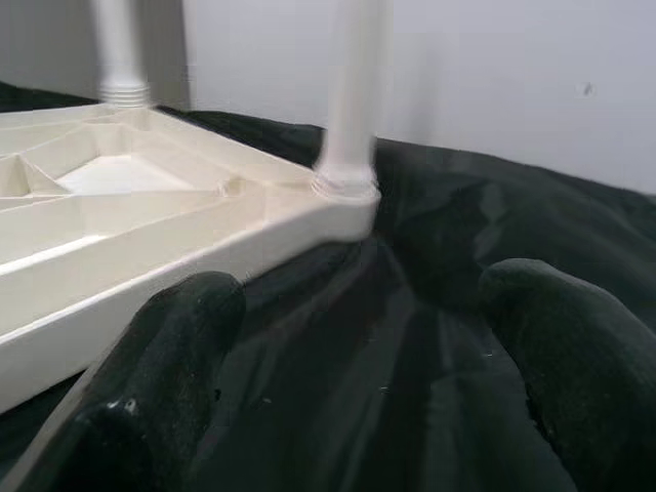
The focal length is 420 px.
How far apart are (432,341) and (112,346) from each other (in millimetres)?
180

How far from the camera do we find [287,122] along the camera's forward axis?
0.546m

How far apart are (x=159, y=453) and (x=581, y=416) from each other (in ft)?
0.216

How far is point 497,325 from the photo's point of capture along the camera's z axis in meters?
0.095

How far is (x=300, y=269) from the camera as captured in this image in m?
0.264

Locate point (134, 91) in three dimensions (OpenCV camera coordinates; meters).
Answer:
(-0.206, -0.159, 0.443)

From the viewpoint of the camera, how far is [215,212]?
0.813 feet

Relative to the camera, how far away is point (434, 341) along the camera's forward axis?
21.9 cm

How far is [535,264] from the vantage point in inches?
3.44

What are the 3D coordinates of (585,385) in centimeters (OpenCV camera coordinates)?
(4.1, 2.3, 6.6)

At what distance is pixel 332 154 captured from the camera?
0.266 metres

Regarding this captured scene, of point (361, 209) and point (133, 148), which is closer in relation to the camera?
point (361, 209)

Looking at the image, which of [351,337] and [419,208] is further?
[419,208]

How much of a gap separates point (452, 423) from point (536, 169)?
36.5cm

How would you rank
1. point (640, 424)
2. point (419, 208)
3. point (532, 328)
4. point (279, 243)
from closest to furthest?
point (640, 424) → point (532, 328) → point (279, 243) → point (419, 208)

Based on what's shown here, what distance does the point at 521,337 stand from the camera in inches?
3.33

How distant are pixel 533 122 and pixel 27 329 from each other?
1.553 ft

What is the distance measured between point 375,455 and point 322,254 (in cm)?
14.6

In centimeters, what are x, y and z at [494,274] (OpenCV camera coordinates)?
(3.8, 0.8, 9.5)

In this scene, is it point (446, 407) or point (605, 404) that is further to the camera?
point (446, 407)

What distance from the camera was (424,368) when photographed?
0.201 metres

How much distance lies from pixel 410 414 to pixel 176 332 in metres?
0.134

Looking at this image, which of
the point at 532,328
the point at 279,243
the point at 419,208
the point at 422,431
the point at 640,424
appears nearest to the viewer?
the point at 640,424
